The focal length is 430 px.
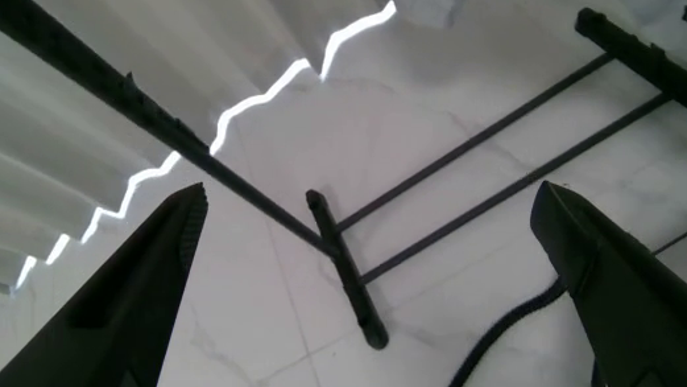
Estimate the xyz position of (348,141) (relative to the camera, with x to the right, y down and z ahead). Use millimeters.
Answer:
(13, -129, 1094)

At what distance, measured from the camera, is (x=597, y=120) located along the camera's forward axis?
83.8 centimetres

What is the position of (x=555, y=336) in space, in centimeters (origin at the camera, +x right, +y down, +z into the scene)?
(35.5, 23.9, 71.1)

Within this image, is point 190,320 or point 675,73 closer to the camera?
point 675,73

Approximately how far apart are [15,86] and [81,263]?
585 millimetres

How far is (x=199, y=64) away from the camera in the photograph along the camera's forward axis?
119.0 centimetres

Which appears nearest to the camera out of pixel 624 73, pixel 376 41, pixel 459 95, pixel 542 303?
pixel 542 303

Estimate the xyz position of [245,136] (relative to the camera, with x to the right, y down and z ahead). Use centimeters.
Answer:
(-28.8, -16.7, 126.9)

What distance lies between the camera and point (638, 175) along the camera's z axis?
30.08 inches

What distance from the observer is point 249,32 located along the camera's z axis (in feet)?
3.828

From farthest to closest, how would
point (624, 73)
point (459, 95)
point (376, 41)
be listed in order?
point (376, 41) > point (459, 95) > point (624, 73)

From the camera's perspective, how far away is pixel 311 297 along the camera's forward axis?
3.088ft

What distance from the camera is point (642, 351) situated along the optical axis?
5.64 inches

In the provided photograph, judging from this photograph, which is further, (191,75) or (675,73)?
(191,75)

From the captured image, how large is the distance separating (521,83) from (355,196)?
0.442 meters

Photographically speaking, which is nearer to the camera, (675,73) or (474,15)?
(675,73)

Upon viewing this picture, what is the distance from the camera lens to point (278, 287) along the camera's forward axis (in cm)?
99.3

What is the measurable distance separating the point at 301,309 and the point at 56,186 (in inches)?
33.91

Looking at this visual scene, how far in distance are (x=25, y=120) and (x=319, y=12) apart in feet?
2.735

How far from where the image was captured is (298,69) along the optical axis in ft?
4.150

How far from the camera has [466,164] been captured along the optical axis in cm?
92.2

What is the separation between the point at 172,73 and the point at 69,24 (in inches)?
10.56

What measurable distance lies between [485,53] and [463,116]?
17.7 centimetres
